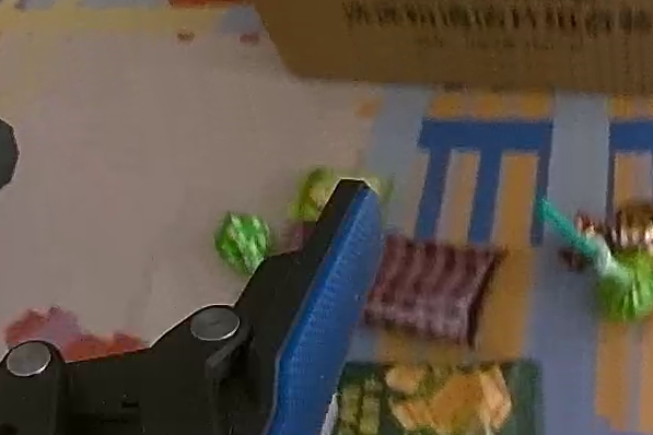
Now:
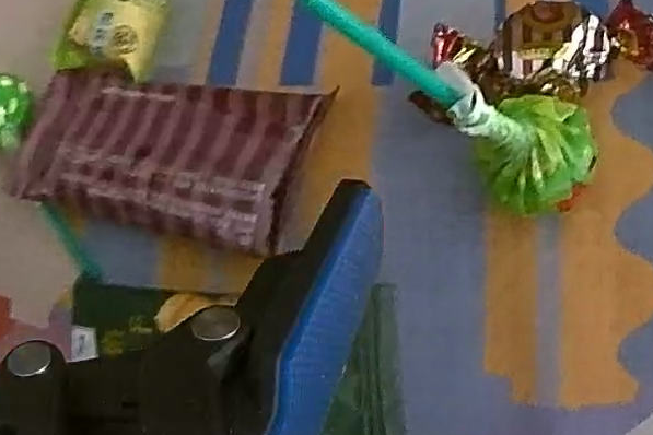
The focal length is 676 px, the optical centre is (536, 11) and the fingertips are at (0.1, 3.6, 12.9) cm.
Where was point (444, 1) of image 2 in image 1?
[574, 196]
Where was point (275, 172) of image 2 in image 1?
[470, 294]
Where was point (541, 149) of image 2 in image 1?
[637, 283]
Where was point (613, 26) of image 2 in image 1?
out of view
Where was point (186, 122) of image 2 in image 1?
[407, 262]
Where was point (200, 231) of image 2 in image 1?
[421, 330]
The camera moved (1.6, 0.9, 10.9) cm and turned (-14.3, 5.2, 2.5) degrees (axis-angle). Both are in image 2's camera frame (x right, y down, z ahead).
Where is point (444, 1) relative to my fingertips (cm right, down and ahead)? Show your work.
In image 1: (574, 196)
Lens distortion: small
Corrected for the turn = (574, 196) rotated by (14.3, -5.2, -2.5) degrees = (516, 22)
Shift in x = 516 - 444 = 72 px
Pixels from centre = 516 - 536 = -20 px
Depth = (focal length * move right - pixels from centre * move ahead) / shift = (676 * 1.6 - (-20) * 10.9) / 72 = (1081.6 - (-218)) / 72 = 1299.6 / 72 = 18.0 cm
Right of the camera = (x - centre x) * depth / focal length = (444 - 536) * 18.0 / 676 = -2.4 cm
Down from the camera = (y - centre y) * depth / focal length = (1 - 11) * 18.0 / 676 = -0.3 cm
Offset = (right, down, depth) - fingertips = (-2.4, -0.3, 18.0) - (0.1, 3.6, 12.9) = (-2.5, -3.9, 5.1) cm
Between the fingers? no
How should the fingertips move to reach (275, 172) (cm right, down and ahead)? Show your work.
In image 1: (470, 294)
Lens distortion: too large to triangulate
Estimated depth: about 14.4 cm
Right of the camera: about -6.0 cm
Down from the camera: about 3.7 cm
Offset = (right, down, depth) - fingertips = (-6.0, 3.7, 14.4) - (0.1, 3.6, 12.9) = (-6.1, 0.1, 1.5) cm
Between the fingers? no
